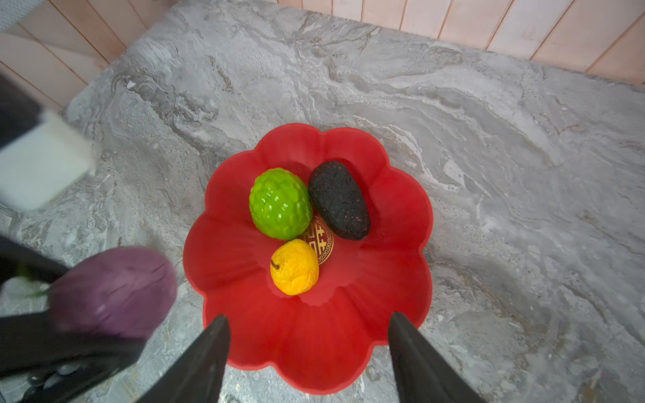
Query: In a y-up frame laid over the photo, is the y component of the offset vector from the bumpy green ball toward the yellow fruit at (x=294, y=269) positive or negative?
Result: negative
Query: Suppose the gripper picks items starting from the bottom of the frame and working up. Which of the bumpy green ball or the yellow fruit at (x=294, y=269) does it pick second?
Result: the bumpy green ball
